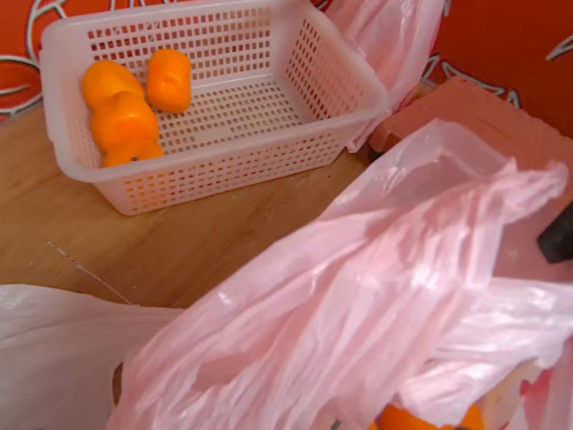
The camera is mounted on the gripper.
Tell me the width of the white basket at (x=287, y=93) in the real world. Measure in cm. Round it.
approx. 35 centimetres
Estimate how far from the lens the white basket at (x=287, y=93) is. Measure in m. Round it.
approx. 0.58 metres
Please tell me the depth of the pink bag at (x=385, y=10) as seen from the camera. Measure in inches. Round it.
approx. 18 inches
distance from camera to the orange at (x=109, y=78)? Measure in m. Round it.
approx. 0.47 metres
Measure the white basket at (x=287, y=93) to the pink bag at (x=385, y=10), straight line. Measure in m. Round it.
approx. 0.17 metres
